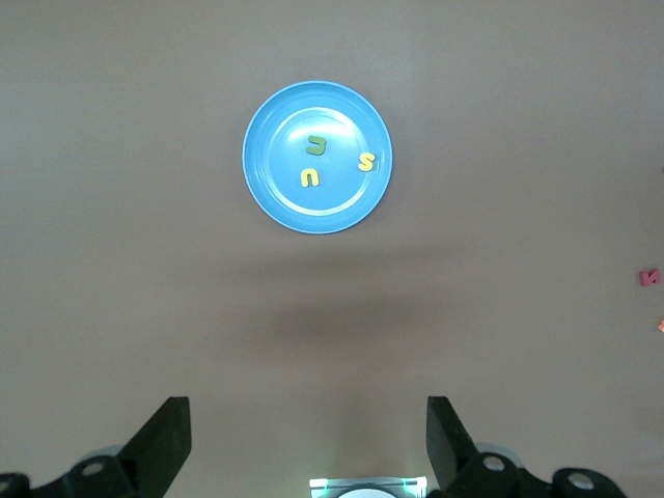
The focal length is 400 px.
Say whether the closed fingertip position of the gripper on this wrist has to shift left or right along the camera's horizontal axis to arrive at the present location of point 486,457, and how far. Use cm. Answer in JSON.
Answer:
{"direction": "right", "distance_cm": 5.1}

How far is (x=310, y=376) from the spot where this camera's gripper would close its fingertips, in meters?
0.480

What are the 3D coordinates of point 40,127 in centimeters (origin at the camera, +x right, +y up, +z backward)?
(-40.3, 17.3, -54.6)

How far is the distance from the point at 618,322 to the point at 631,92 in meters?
0.326

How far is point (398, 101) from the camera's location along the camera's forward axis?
0.532 metres

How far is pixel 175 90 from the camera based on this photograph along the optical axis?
0.533 m

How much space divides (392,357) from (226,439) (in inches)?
12.03

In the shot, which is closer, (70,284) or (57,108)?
(57,108)

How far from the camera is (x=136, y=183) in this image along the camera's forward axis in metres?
0.562

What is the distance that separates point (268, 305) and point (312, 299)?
0.068 m

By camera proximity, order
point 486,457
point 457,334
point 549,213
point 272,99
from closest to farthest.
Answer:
1. point 486,457
2. point 272,99
3. point 549,213
4. point 457,334

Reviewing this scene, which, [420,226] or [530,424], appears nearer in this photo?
[420,226]

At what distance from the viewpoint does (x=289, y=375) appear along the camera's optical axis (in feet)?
2.052

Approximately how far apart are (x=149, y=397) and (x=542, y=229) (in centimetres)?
65.1

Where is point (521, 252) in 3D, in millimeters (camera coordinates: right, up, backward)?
(268, 1, -576)

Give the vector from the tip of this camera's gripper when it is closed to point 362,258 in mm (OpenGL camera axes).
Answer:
(50, 54, -417)

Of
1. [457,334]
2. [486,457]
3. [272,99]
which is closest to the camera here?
[486,457]

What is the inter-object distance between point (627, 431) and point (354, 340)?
46.7 centimetres

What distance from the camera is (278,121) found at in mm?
533

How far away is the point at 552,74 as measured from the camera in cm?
52.1

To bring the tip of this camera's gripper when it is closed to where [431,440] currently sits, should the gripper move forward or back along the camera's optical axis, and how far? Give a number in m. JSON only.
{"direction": "back", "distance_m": 0.021}

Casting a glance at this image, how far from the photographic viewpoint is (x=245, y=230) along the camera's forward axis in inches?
22.63

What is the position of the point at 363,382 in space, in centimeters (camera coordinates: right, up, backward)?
(4.4, -20.1, -62.6)

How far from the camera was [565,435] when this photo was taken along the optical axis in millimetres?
645

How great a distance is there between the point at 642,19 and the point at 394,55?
0.313 metres

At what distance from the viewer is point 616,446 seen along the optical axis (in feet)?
2.125
